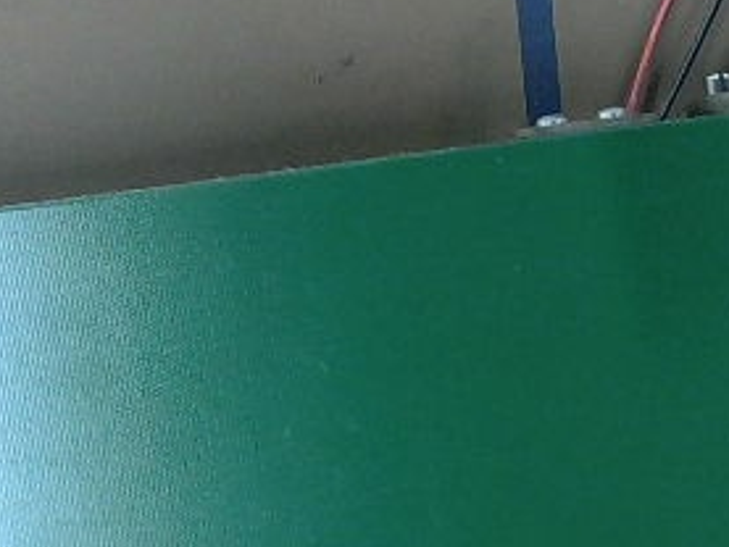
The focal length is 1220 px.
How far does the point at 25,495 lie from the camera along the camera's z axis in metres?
0.295

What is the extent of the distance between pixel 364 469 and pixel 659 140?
10.3 centimetres

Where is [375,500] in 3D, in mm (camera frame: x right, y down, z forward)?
(3, 54, 289)

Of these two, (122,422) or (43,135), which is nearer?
(122,422)

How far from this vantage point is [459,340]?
0.286 metres

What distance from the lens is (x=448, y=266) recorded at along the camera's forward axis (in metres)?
0.284

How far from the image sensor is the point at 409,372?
0.941 feet

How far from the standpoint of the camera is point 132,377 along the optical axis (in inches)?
11.46

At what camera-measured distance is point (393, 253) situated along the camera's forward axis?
11.21 inches

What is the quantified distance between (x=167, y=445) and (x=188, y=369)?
0.061 ft

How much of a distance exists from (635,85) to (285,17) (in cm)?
10.1

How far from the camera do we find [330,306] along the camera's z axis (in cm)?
28.7

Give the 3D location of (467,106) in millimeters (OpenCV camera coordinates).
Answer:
(29, -48, 351)

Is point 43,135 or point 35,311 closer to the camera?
point 35,311

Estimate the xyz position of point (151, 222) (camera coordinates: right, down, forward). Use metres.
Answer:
(-0.048, -0.012, 0.288)

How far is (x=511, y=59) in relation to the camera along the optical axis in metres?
0.349

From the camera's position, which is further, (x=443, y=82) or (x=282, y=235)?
(x=443, y=82)

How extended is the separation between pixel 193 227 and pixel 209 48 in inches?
3.40

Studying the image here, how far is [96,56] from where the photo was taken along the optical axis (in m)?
0.357

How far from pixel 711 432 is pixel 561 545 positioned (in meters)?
0.045

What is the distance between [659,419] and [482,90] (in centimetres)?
11.5
